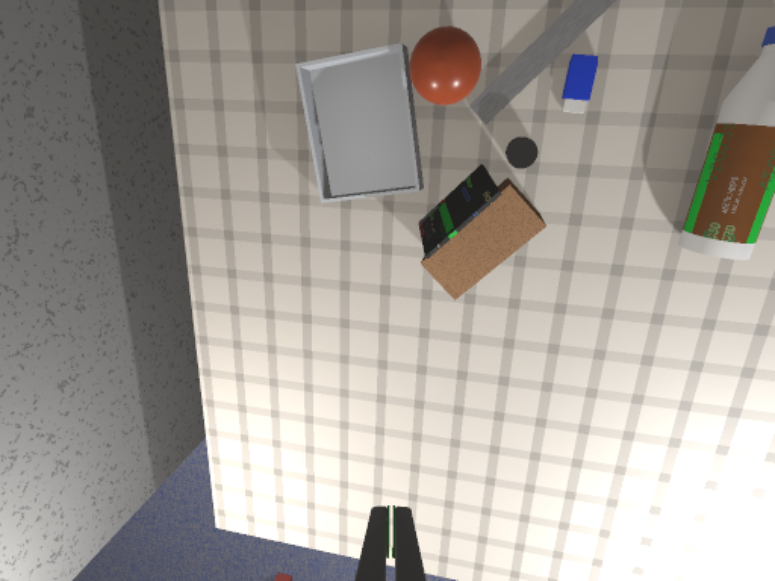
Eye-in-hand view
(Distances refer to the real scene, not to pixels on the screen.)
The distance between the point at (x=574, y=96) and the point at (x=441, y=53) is 137 mm.
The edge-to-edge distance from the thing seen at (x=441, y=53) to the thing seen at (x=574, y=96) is 82 mm.
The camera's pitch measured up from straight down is 23 degrees.
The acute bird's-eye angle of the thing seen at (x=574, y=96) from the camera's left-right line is 84 degrees.
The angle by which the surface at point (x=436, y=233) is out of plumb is 20 degrees.
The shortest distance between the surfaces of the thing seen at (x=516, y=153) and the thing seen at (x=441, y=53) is 61 mm.
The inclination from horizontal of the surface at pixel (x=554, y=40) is 0 degrees.
